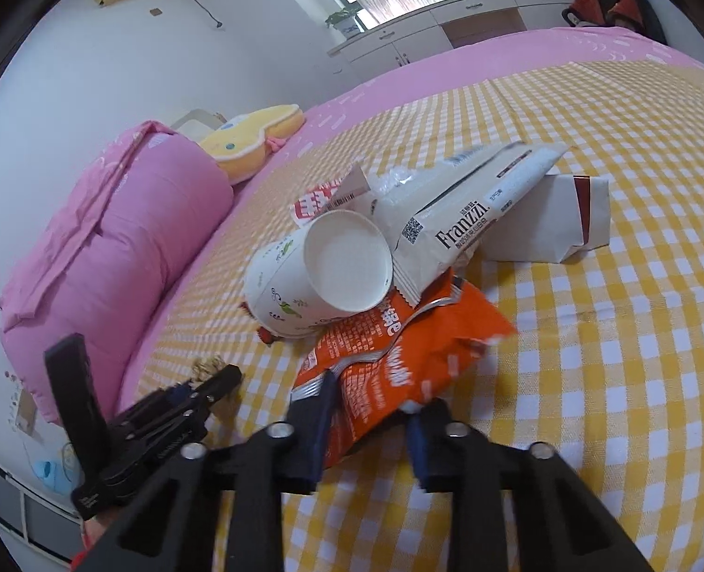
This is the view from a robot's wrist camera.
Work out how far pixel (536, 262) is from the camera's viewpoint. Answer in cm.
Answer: About 14.3 centimetres from the camera.
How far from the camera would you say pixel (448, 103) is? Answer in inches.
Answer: Estimated at 15.3 inches.
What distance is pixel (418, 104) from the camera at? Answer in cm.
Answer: Roughly 45.3 centimetres.
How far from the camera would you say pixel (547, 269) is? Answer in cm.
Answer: About 13.6 centimetres.
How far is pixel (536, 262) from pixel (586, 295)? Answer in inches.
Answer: 1.5 inches
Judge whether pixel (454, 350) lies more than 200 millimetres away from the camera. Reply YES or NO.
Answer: NO
